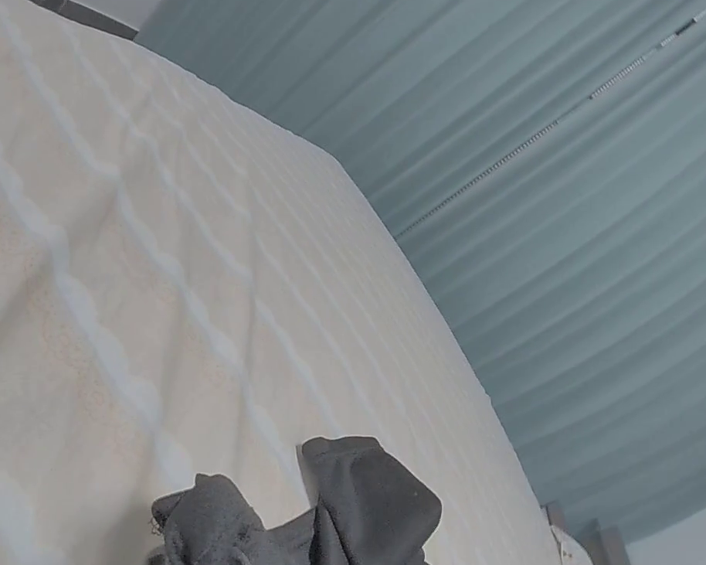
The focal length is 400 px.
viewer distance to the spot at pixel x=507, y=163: 151 cm
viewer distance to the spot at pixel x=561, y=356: 154 cm
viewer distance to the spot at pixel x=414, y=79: 153 cm
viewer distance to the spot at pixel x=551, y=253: 151 cm
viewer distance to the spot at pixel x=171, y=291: 21 cm
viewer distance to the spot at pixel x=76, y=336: 14 cm
